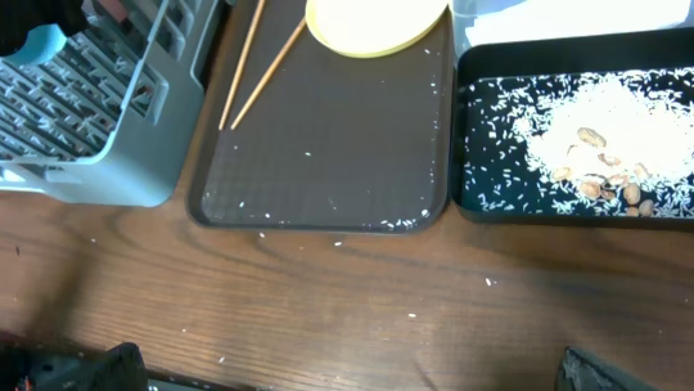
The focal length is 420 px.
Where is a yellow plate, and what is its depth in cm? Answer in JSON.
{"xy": [364, 27], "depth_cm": 51.5}
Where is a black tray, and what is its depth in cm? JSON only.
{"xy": [546, 64], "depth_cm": 41.8}
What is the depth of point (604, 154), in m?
0.38
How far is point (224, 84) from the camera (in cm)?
55.4
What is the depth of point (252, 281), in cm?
43.8
